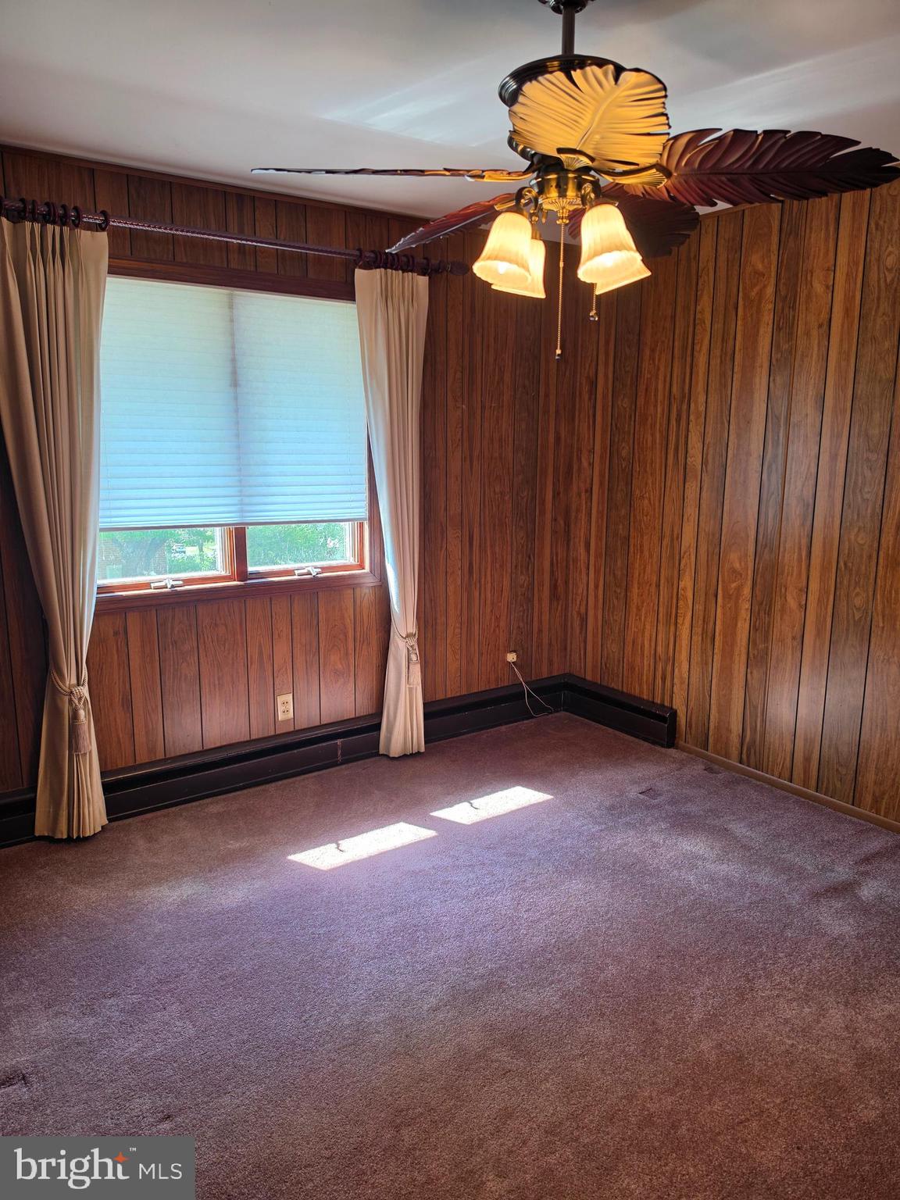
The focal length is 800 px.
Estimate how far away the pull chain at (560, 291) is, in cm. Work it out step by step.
Endpoints: (562, 224), (558, 361)
Physical size: about 31.5 cm
Apparent size = sqrt((562 - 558)^2 + (361 - 224)^2) = 137 px
Distance from the camera = focal length * physical size / apparent size = 800 * 31.5 / 137 = 183.9 cm
